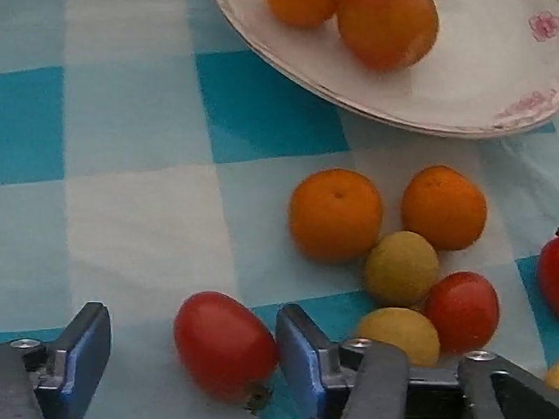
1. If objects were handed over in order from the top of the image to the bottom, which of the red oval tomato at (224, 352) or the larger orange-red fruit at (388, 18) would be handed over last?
the red oval tomato
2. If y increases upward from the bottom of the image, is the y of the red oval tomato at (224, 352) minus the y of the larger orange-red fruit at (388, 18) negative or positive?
negative
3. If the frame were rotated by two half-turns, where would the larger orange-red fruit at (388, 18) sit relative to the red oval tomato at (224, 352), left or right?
right
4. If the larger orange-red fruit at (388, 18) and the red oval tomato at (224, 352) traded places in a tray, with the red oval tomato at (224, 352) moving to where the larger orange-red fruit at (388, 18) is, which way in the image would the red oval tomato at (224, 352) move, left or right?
right
